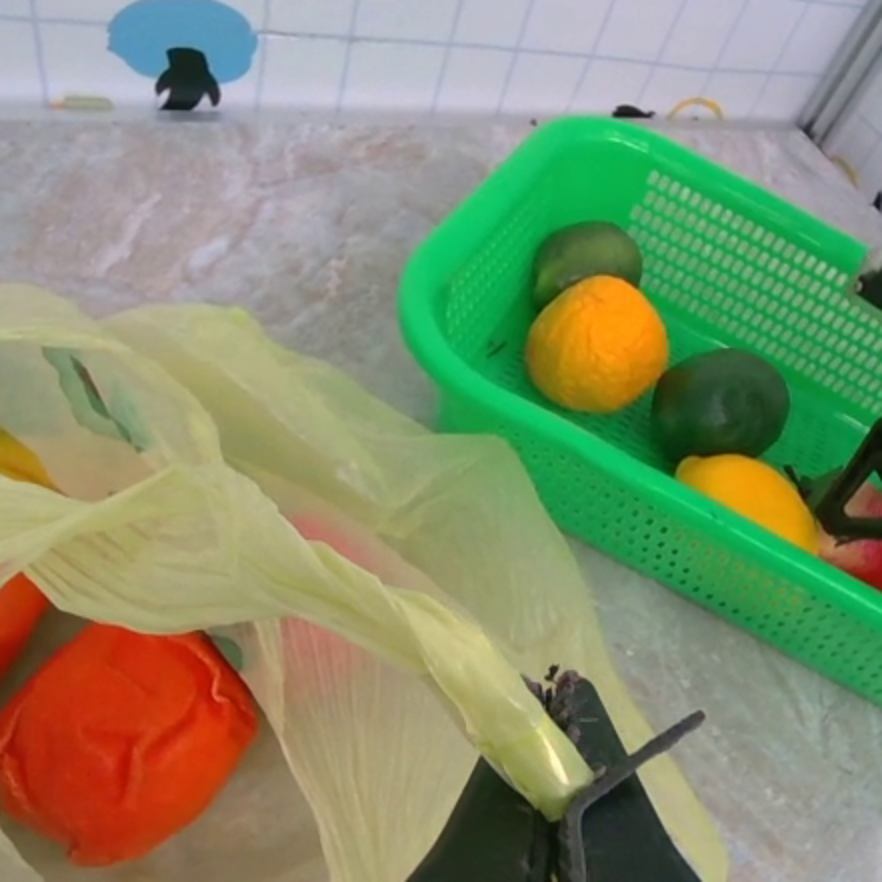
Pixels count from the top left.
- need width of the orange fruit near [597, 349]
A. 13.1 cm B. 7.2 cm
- B
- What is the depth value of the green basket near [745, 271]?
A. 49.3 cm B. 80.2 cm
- A
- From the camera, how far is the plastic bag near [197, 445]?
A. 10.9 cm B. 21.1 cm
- B
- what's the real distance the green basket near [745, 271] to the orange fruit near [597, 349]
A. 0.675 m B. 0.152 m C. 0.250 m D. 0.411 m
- B
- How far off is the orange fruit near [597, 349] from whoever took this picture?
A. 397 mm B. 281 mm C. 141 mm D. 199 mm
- A
